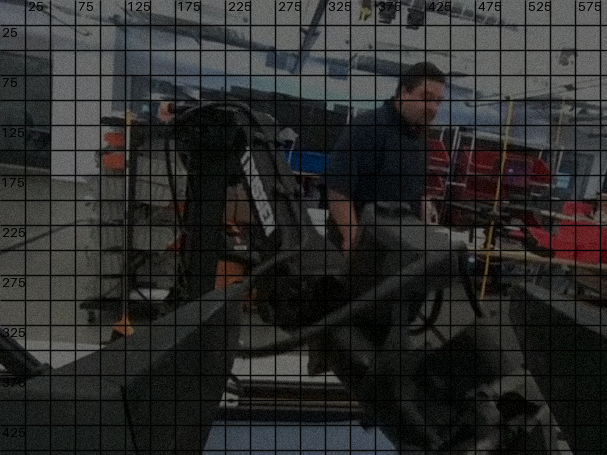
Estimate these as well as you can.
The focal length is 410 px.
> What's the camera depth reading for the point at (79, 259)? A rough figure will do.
3.3m
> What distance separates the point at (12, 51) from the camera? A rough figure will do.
5.3m
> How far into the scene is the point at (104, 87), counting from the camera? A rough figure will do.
5.4m
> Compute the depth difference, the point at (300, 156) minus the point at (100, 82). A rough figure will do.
-1.2m
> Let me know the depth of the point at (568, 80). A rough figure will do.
4.5m
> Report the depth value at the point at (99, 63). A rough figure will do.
5.4m
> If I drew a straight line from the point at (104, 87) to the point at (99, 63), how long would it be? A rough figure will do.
0.3m
